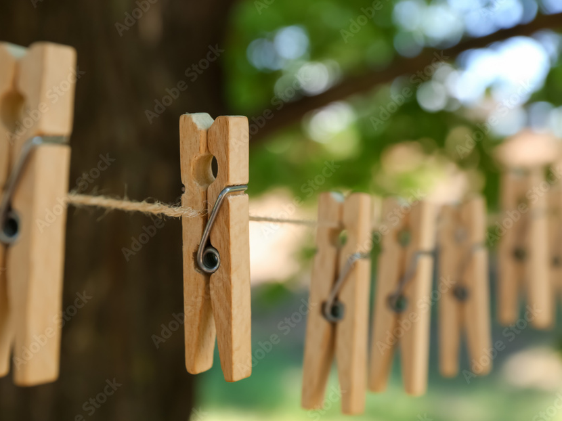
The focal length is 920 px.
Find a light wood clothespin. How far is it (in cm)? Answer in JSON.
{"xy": [20, 213], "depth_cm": 19.0}
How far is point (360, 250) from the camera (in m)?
0.252
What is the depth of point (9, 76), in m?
0.195
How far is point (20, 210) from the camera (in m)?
0.190
